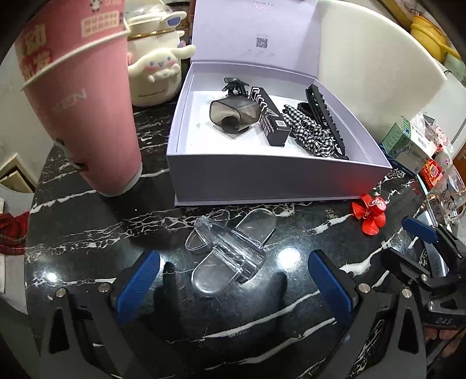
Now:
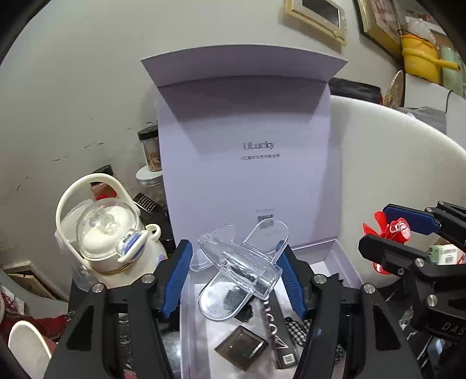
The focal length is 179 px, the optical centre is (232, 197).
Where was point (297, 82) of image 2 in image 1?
out of view
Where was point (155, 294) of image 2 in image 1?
on the gripper
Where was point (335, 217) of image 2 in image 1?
[314, 62]
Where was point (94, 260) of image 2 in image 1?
[137, 24]
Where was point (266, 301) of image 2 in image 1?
[257, 93]
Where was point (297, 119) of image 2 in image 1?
out of view
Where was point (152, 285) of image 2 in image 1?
on the gripper
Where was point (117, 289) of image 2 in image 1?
on the gripper
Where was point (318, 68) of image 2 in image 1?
out of view
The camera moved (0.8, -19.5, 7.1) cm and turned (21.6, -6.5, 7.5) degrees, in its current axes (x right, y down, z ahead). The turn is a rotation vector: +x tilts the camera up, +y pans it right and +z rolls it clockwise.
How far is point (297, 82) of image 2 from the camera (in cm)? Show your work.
In image 1: out of view, so can't triangulate
Depth by eye: about 18.1 cm
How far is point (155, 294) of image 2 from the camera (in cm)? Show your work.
In image 1: it moves with the camera, so can't triangulate
Depth by eye: about 6.8 cm
